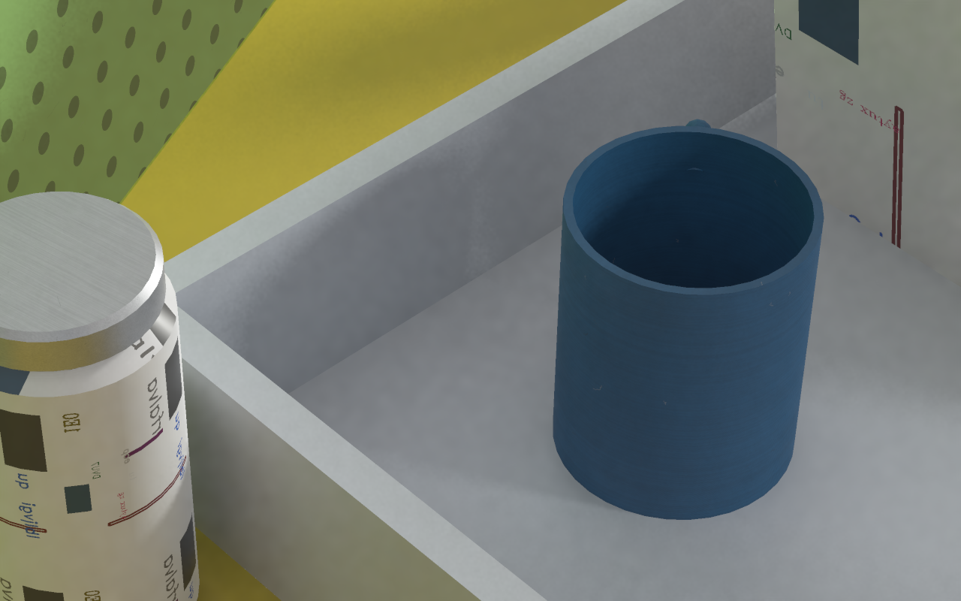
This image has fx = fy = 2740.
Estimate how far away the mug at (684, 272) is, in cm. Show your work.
True span ≈ 12.8 cm
Endpoints: (653, 517), (704, 121)
Apparent span = √((704 − 653)² + (517 − 121)²) = 399 px
Distance = focal length × true span / apparent span = 2740 × 12.8 / 399 = 87.9 cm
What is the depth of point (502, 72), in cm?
94.0
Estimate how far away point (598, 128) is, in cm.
97.6
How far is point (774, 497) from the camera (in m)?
0.892
